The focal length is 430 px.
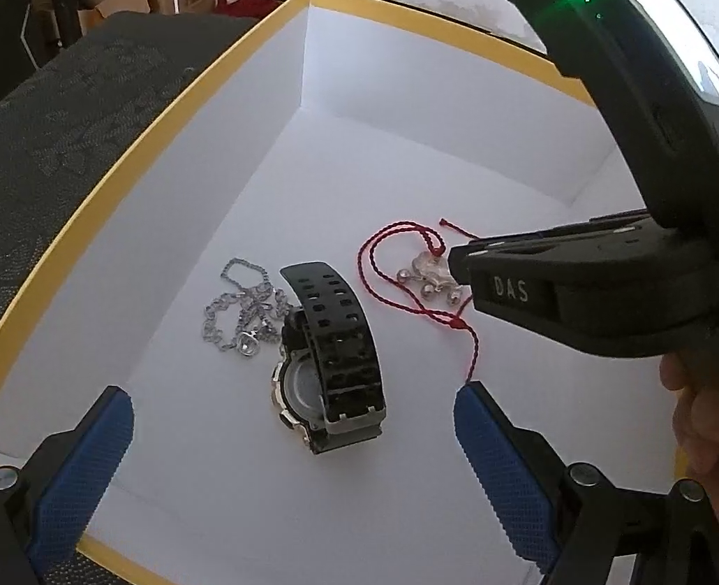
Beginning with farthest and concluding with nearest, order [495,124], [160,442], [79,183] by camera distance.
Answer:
[495,124] → [79,183] → [160,442]

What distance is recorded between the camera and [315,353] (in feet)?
0.522

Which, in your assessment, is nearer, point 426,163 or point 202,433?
point 202,433

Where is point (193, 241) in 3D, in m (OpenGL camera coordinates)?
(-0.088, 0.027, -0.216)

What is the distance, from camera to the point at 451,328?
245 millimetres

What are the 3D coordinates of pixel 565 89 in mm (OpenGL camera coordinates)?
(144, 131, -242)

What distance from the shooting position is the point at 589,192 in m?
0.290

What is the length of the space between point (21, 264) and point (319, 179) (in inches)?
8.14

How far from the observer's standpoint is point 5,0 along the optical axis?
0.486 meters

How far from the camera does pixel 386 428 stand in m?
0.209

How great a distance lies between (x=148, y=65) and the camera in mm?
324

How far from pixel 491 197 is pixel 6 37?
0.973m

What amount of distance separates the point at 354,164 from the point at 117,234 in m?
0.190

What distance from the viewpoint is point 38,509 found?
5.3 cm

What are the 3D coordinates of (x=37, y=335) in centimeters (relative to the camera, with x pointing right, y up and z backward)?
(-10.1, -1.5, -10.7)

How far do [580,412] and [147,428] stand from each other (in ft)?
0.768

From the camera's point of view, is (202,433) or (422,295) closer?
(202,433)

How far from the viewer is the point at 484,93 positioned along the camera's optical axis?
0.873 feet

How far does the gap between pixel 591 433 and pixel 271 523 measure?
17.0cm

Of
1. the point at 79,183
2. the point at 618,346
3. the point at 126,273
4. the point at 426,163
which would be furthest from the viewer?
the point at 426,163

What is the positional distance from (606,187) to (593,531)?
273mm

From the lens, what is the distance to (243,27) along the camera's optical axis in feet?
1.269

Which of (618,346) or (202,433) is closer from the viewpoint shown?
(618,346)
